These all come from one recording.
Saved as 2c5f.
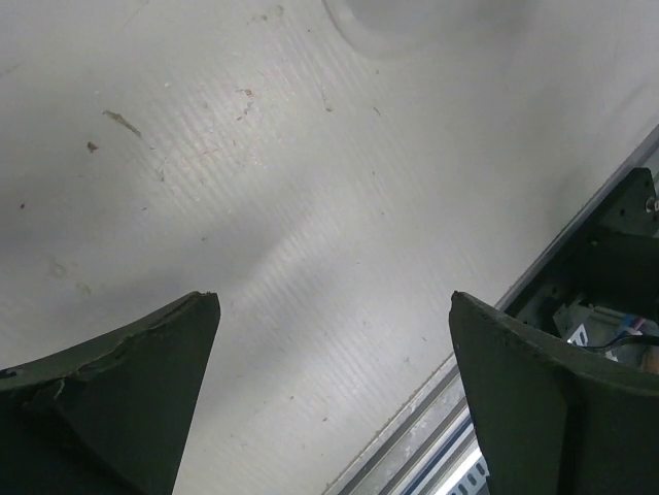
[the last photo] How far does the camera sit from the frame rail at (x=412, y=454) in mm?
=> about 284 mm
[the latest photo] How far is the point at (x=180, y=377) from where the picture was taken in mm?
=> about 118 mm
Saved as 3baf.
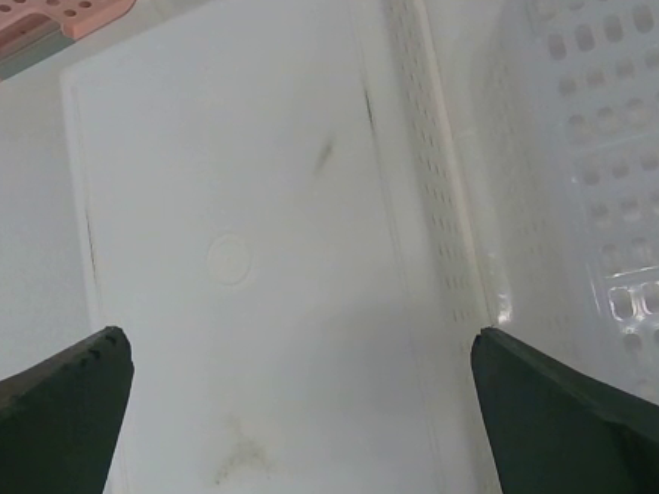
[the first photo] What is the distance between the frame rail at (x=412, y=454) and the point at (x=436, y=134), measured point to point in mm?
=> about 218 mm
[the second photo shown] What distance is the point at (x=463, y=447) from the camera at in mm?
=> about 240 mm
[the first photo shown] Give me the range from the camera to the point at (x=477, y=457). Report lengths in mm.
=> about 317 mm
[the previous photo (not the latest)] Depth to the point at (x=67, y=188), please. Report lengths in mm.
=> about 163 mm
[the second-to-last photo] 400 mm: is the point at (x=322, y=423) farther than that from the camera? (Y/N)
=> N
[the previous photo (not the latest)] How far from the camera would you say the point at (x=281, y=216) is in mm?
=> about 207 mm
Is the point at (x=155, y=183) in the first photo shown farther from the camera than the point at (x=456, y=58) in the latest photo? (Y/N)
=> N
